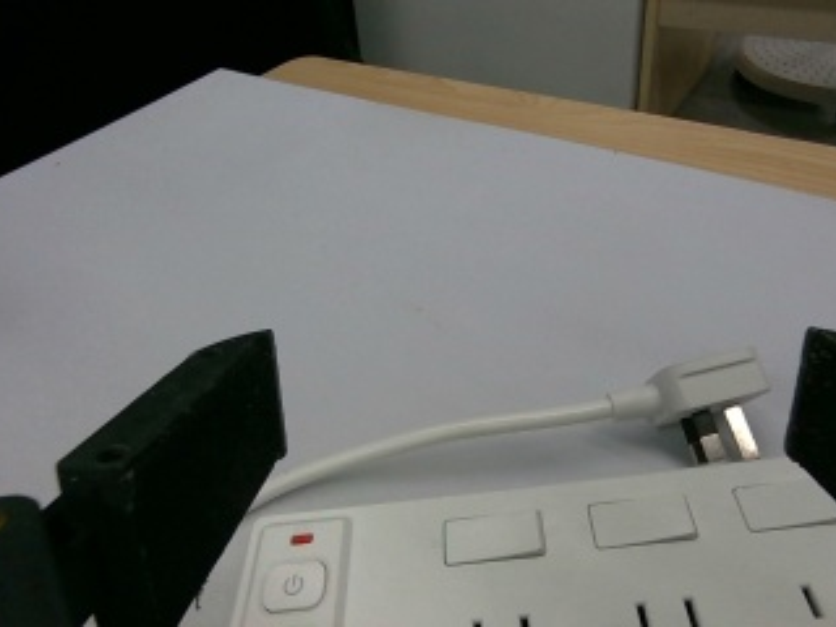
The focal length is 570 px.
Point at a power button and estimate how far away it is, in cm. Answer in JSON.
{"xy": [296, 578], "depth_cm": 16.3}
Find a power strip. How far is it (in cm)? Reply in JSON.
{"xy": [711, 544], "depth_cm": 15.9}
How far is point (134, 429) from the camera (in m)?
0.065
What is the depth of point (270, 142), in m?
0.423
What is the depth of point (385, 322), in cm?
27.3
